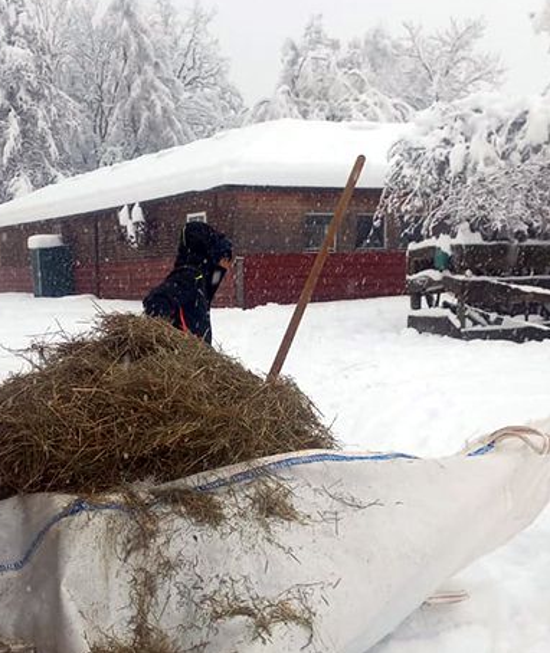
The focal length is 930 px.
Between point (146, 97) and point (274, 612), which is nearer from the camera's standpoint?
point (274, 612)

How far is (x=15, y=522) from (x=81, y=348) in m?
0.72

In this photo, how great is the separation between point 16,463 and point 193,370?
0.67 metres

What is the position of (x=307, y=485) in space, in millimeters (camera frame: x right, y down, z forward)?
(103, 510, 2948)

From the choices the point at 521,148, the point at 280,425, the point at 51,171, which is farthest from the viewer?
the point at 51,171

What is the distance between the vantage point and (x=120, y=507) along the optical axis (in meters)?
2.72

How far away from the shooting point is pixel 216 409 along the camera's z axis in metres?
3.02

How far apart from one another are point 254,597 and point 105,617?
0.44 m

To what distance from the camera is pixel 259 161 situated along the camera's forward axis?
18568mm

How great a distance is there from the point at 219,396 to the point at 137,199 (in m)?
17.7

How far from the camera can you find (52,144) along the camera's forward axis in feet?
121

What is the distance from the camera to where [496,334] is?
11.8m

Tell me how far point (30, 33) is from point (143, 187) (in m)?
20.1

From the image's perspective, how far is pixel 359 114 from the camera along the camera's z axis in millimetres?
37874

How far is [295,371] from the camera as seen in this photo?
9972 mm

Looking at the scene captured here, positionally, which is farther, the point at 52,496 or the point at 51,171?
the point at 51,171

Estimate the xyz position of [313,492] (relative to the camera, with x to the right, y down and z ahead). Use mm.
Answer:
(122, 534, 2950)

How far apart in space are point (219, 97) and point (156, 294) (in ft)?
138

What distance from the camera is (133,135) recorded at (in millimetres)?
39662

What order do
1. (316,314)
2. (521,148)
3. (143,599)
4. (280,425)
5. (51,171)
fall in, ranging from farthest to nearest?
(51,171), (316,314), (521,148), (280,425), (143,599)

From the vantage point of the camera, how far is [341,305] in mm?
16897

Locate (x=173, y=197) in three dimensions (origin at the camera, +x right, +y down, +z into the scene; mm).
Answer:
(-2133, -2672, 19857)

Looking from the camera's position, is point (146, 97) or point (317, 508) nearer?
point (317, 508)
